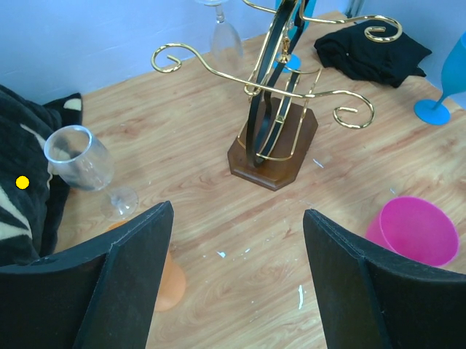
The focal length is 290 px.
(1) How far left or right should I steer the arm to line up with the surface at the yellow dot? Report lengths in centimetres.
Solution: left 29.1
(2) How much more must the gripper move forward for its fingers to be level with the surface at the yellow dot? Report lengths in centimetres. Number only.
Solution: 14.8
